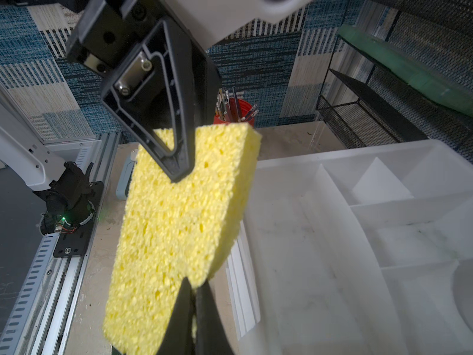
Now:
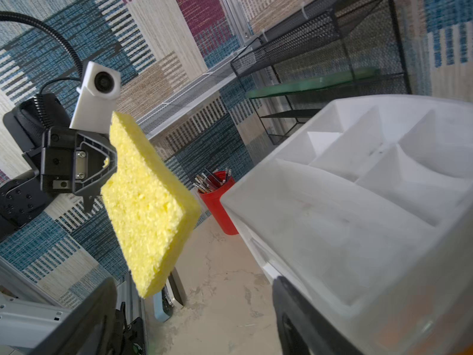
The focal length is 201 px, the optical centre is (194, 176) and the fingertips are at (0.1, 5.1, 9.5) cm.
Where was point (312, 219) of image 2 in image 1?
[305, 247]
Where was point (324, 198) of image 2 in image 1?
[331, 239]
